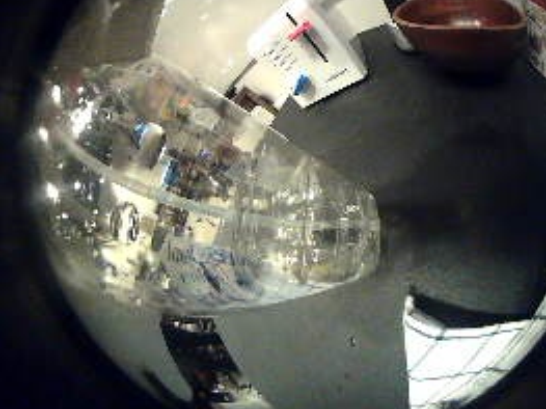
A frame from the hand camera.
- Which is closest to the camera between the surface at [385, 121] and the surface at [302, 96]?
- The surface at [385, 121] is closer to the camera.
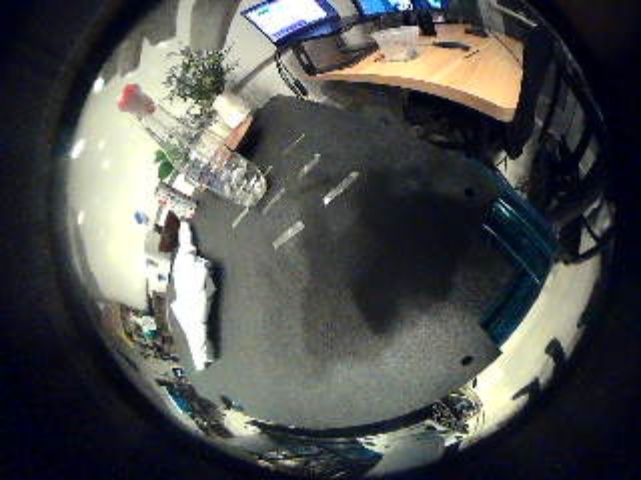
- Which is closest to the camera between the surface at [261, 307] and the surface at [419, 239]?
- The surface at [419, 239] is closer to the camera.
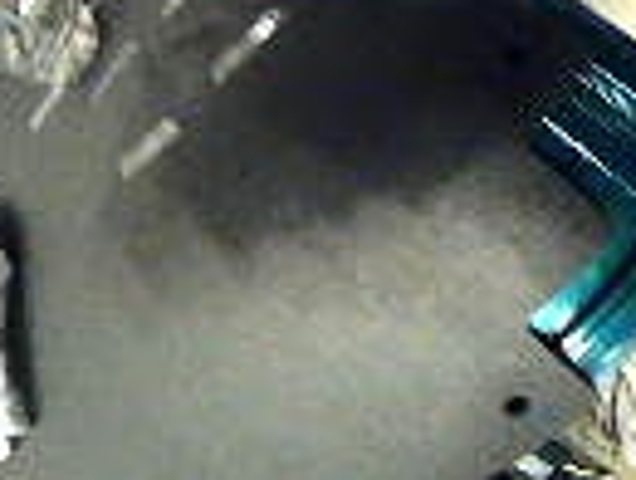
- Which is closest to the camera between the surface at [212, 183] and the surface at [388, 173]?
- The surface at [388, 173] is closer to the camera.
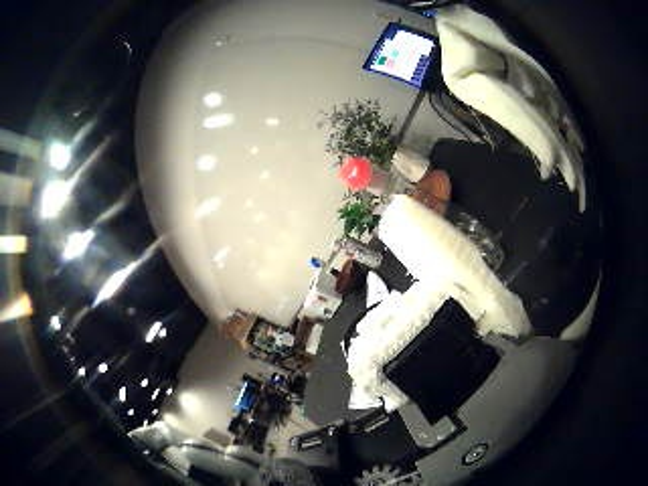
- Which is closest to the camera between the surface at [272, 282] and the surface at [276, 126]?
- The surface at [276, 126] is closer to the camera.
